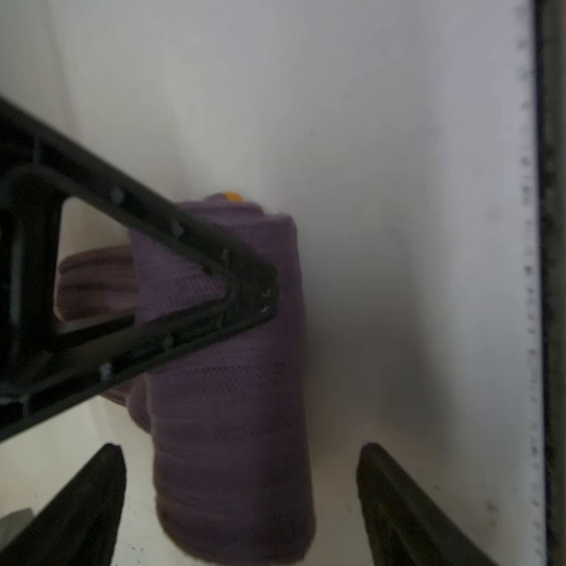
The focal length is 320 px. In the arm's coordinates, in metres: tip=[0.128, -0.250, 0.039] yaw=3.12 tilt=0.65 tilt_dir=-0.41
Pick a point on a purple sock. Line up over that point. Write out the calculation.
Purple sock: at (232, 441)
Where the gripper would land: (240, 465)
Offset right in the image ≈ 0.001 m
Offset up in the image ≈ 0.011 m
Image right, in the arm's axes = (cos(yaw), sin(yaw)) = (cos(3.12), sin(3.12)) = (-1.000, 0.022)
Image up, in the arm's axes = (-sin(yaw), cos(yaw)) = (-0.022, -1.000)
Move = offset right × image right + offset up × image up = 0.001 × (-1.000, 0.022) + 0.011 × (-0.022, -1.000) = (-0.001, -0.011) m
Target = tip + move = (0.128, -0.250) + (-0.001, -0.011) = (0.127, -0.261) m
Length of the move = √((-0.001)² + (-0.011)²) = 0.011 m
Lined up before the move (within 0.02 m)? 0.011 < 0.02, so yes
